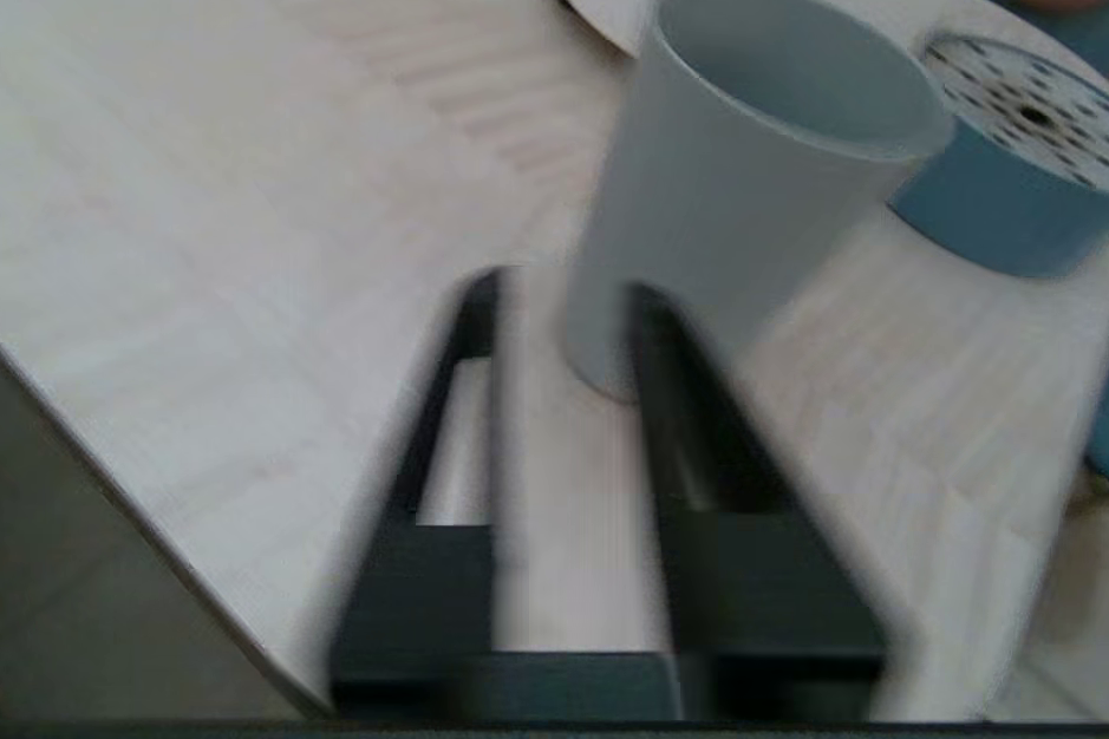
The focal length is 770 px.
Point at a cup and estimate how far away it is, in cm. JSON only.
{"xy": [751, 191], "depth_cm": 18.5}
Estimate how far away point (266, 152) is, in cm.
30.9
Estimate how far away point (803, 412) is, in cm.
27.6
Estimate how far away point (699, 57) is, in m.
0.23
